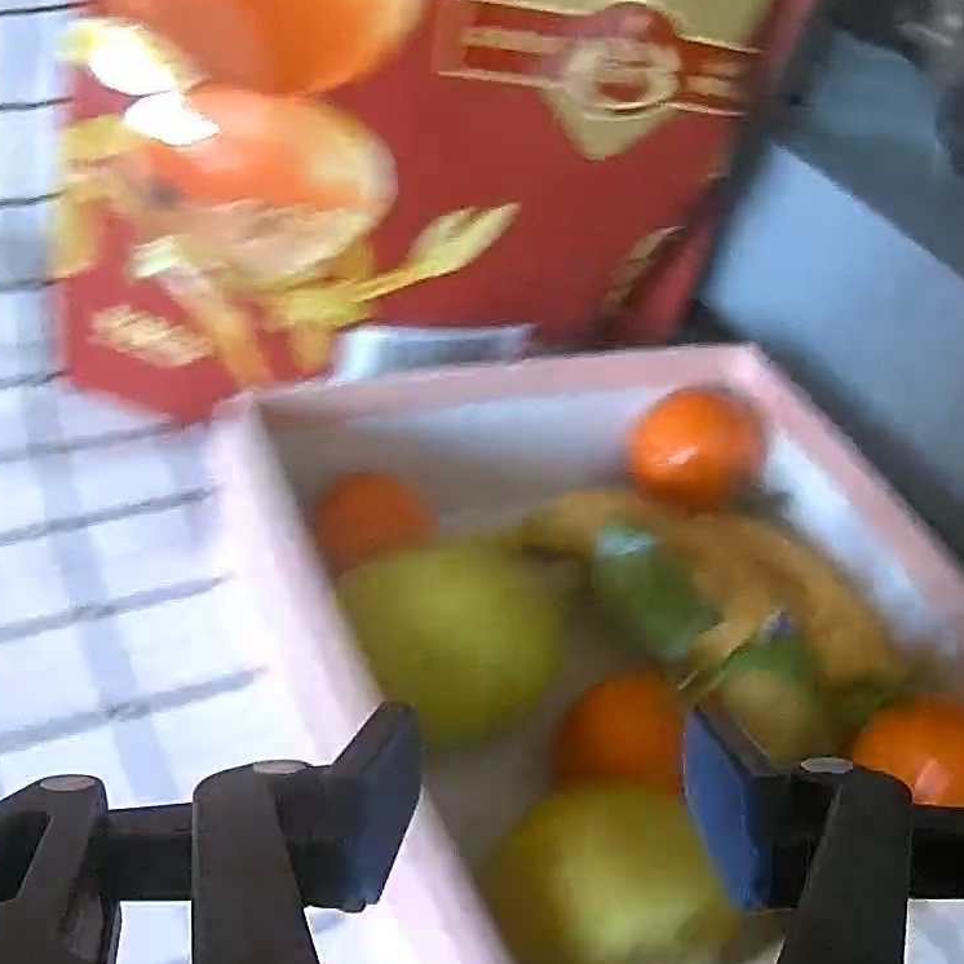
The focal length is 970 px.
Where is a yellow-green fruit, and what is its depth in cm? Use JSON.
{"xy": [460, 631], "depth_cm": 23.8}
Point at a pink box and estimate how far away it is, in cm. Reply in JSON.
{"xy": [489, 438], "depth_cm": 32.1}
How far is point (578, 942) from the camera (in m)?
0.184
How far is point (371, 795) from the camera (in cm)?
10.2
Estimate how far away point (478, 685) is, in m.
0.237
